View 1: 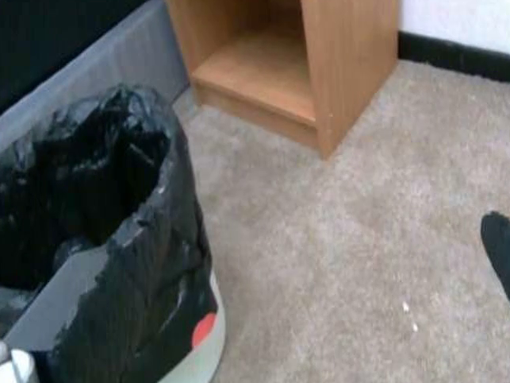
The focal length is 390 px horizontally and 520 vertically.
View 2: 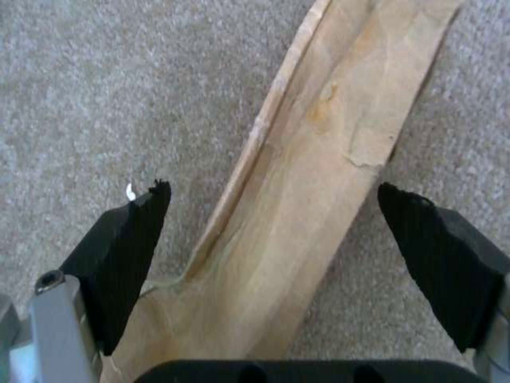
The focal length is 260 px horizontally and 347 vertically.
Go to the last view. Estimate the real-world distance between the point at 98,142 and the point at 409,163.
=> Straight line: 17.4cm.
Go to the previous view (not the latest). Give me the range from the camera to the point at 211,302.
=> 42.6cm or so.
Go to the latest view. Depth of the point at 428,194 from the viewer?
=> Estimated at 13.4cm.
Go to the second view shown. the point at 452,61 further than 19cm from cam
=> no
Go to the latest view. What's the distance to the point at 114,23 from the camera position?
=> Looks like 15.2cm.
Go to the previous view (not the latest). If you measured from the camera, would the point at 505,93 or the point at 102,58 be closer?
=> Closer: the point at 505,93
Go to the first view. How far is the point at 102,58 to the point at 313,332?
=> It comes to 63.2cm.
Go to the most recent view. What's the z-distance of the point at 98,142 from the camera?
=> 15.2cm or so.
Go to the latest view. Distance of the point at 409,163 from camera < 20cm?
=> yes
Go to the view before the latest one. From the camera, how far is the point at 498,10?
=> It's roughly 73.1cm from the lens.
